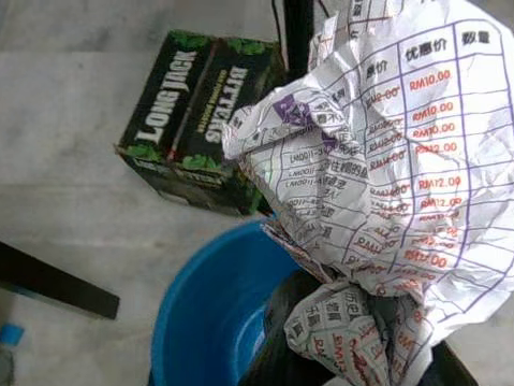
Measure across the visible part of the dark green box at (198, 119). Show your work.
Actual span: about 25.2 cm
Edge pixels: (183, 201), (214, 37)
Span in the image = sqrt((214 - 183)^2 + (201 - 37)^2) = 167 px
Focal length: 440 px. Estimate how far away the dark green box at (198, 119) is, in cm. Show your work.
Distance = focal length * actual span / span in the image = 440 * 25.2 / 167 = 66.4 cm
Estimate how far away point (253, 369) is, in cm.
6.5
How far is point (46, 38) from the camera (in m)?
0.864
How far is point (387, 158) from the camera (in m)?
0.068
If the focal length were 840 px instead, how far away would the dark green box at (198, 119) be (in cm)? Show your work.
Distance = focal length * actual span / span in the image = 840 * 25.2 / 167 = 126.8 cm
